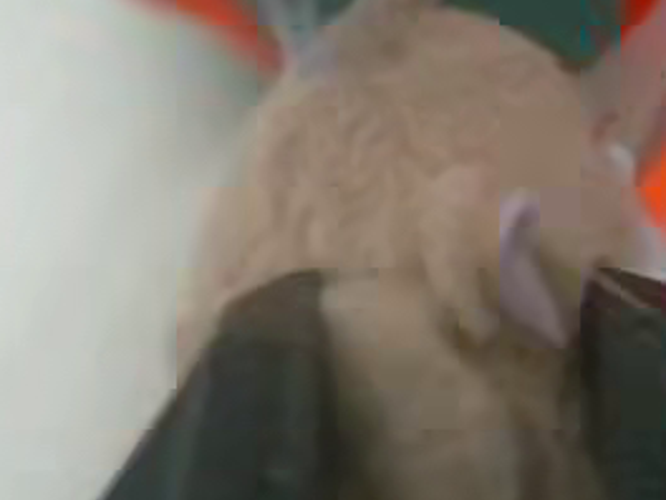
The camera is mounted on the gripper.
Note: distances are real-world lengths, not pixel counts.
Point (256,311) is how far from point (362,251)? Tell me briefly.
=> ~17 millimetres
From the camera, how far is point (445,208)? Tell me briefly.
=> Estimated at 91 millimetres.
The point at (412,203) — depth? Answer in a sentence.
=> It's roughly 94 millimetres from the lens.
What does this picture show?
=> It is a blurry close-up of a tan, soft-looking object with a pale lilac patch, with dark gripper fingers reaching in from the bottom and right.
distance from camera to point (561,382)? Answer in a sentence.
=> Point (561,382) sits about 89 millimetres away.
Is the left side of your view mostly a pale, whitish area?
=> Yes, it's mostly whitish.
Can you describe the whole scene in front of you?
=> A tan, wrinkled, soft-looking object fills the middle of your view, with a pale lilac patch on its right side, though the blur makes it hard to say what it is. Your dark gripper fingers come in at the lower left and the right edge. The left side is a plain whitish area, and there are bits of orange-red and dark green near the top.
